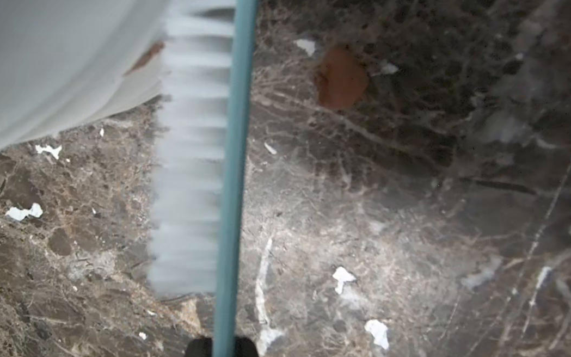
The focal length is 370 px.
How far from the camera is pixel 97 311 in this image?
199 mm

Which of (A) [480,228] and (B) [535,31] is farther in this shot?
(A) [480,228]

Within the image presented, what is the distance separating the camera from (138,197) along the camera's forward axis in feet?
0.562

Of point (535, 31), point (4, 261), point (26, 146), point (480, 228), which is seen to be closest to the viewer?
point (535, 31)

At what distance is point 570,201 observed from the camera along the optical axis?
140mm

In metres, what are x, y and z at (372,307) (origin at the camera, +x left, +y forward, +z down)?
(-0.033, 0.165, 0.048)

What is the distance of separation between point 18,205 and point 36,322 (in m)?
0.074

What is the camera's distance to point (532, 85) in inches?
5.17

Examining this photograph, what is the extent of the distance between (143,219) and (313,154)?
88 millimetres

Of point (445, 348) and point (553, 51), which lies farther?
point (445, 348)

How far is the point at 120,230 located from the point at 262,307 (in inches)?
3.10

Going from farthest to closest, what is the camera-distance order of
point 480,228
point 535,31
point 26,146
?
1. point 26,146
2. point 480,228
3. point 535,31

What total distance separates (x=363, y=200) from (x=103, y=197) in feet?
0.408

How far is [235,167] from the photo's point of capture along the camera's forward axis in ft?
0.231

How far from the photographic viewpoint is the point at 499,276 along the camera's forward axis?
15.2cm

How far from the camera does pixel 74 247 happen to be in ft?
0.621

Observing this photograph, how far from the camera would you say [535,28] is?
0.126 meters

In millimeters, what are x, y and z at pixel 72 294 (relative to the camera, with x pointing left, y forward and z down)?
(124, 200, 63)

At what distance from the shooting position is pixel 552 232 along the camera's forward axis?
0.144 meters

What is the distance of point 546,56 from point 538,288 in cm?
7.4

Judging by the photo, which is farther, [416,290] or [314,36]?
[416,290]

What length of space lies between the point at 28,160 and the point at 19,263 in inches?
2.61

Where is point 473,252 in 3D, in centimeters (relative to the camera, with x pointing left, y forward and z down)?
(-6.5, 15.1, 2.4)
